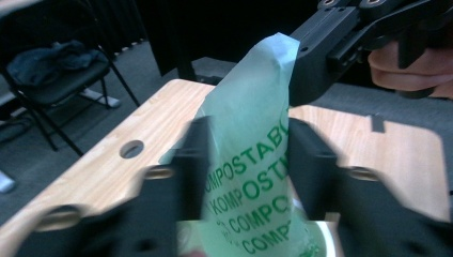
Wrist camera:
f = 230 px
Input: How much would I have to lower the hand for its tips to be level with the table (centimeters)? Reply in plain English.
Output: The tool tip's height over the table is 24.5 cm.
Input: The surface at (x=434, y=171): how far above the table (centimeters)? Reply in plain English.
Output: Measured up from the table, the surface at (x=434, y=171) is at 0.0 cm.
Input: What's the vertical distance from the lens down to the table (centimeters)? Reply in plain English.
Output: The camera is 33.0 cm above the table.
